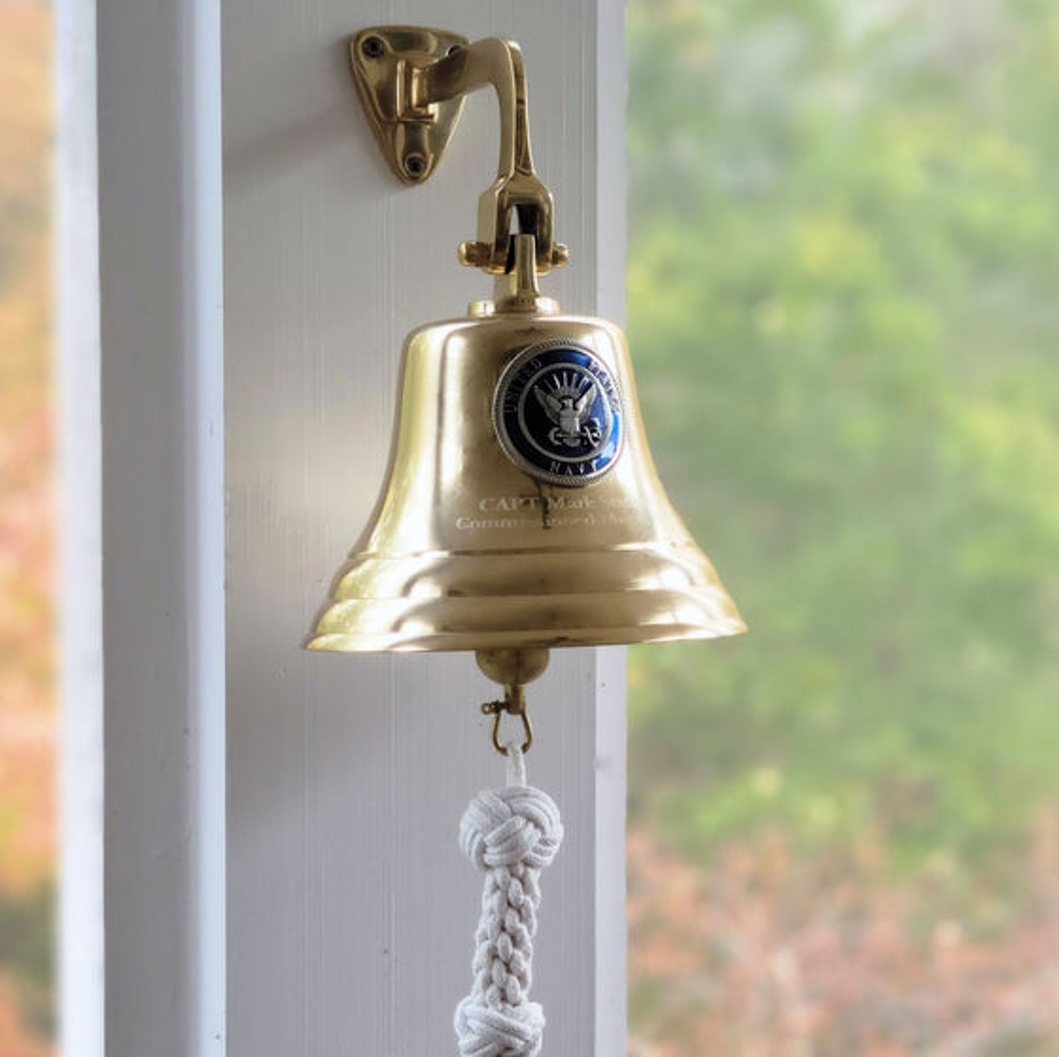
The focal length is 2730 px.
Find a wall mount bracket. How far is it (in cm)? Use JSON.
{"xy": [432, 114], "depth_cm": 117.2}
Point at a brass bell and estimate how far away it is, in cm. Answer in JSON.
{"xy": [511, 430], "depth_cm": 107.3}
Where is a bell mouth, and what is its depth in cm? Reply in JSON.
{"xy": [524, 602], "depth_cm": 103.6}
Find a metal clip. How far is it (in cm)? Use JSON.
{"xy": [511, 710], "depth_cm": 109.9}
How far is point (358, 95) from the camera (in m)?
1.166
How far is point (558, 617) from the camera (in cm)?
103.3
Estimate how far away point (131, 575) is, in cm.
115.9
